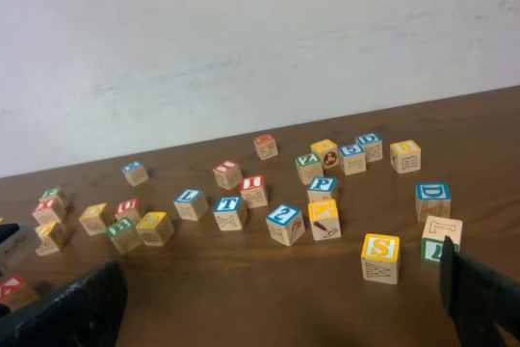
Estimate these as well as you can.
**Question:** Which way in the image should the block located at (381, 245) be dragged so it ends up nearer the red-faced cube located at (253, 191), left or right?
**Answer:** left

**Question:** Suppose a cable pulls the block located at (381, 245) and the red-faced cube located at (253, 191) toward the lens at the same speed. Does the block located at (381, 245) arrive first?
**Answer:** yes

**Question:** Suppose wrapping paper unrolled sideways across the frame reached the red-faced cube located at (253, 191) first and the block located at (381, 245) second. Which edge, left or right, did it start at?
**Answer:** left

